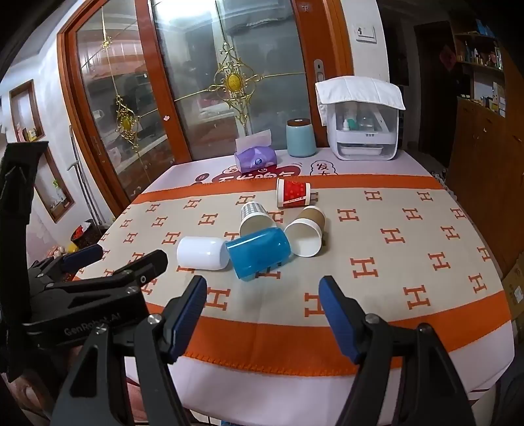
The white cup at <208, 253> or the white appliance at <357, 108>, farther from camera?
The white appliance.
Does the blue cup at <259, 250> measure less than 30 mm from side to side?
No.
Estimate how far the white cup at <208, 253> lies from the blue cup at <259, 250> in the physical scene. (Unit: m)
0.092 m.
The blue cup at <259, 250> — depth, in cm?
33.4 cm.
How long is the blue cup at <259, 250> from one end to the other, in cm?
10.2 cm.
